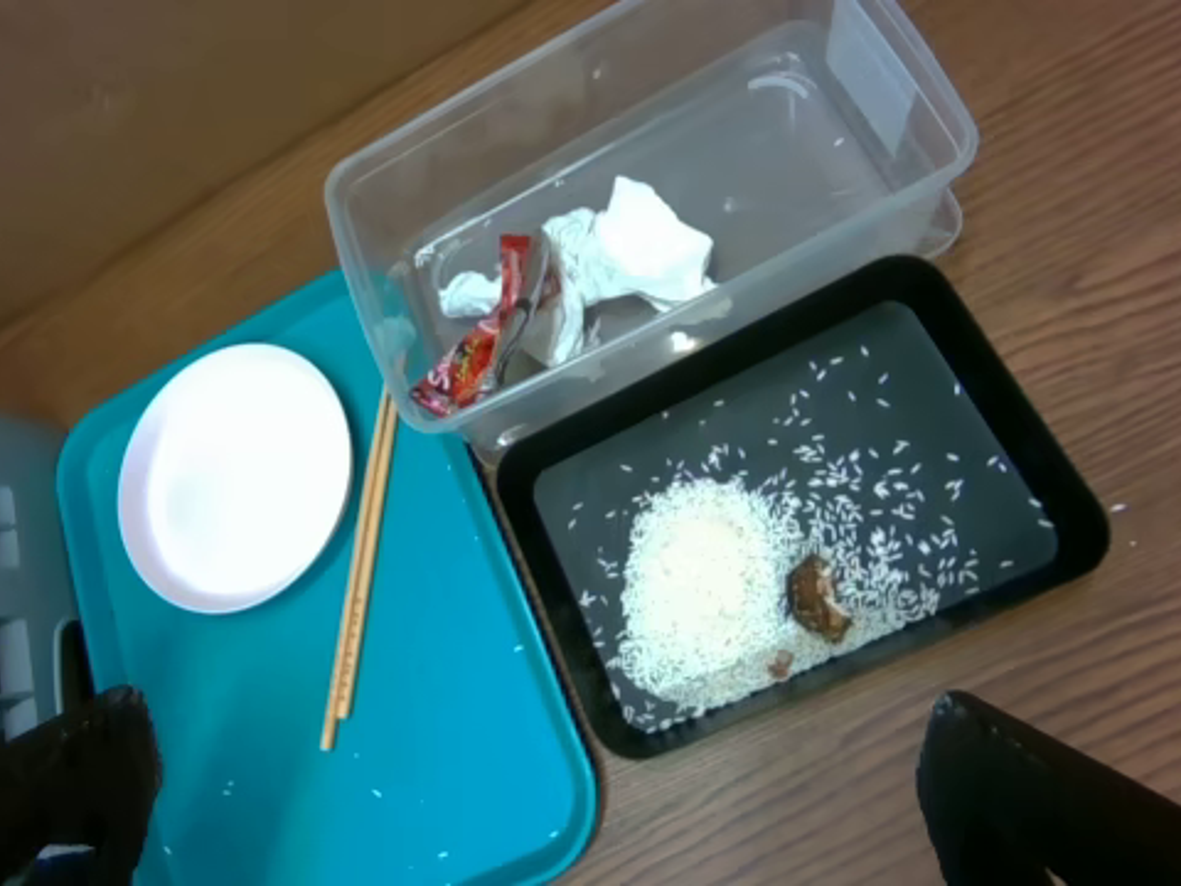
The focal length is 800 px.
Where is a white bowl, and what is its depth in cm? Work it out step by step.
Position in the image: (237, 451)
Edges: (234, 348), (234, 609)
Apparent span = 609 - 348 = 261 px
Real span: about 18.6 cm
Distance from the camera = focal length * real span / apparent span = 800 * 18.6 / 261 = 57.0 cm
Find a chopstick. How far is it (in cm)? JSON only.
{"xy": [370, 525], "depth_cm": 52.2}
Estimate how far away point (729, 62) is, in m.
0.520
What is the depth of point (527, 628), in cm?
47.1
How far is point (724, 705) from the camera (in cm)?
43.4
